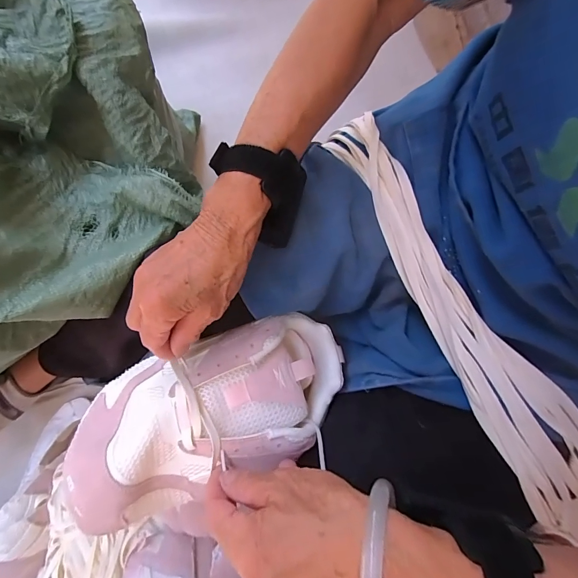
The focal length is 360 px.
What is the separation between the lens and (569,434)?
313mm

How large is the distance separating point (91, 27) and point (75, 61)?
2.48 inches

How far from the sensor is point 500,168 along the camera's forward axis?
0.277m

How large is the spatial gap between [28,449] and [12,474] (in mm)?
44

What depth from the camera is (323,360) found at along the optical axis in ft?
1.165

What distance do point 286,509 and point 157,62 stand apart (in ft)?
3.046

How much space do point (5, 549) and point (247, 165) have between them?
55.2 centimetres

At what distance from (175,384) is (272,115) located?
0.728 feet

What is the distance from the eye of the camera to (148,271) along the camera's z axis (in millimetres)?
240

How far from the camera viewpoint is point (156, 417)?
10.98 inches

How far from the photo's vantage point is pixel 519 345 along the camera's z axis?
320mm

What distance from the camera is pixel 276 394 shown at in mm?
313

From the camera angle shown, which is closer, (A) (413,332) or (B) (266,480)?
(B) (266,480)

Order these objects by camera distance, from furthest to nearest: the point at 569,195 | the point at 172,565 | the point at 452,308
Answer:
the point at 172,565 > the point at 452,308 > the point at 569,195

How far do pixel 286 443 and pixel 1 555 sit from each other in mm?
428

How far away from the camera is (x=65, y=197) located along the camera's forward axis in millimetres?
413

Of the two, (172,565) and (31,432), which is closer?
(172,565)

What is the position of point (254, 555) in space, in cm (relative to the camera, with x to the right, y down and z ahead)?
(-2.2, 14.3, 21.8)

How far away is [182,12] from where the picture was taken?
0.833 metres

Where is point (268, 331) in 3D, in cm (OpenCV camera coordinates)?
(-2.1, 3.5, 32.5)

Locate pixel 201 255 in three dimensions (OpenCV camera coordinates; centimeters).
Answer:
(-6.1, -2.4, 23.7)

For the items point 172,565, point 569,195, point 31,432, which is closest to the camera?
point 569,195

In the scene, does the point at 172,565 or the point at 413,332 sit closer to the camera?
the point at 413,332
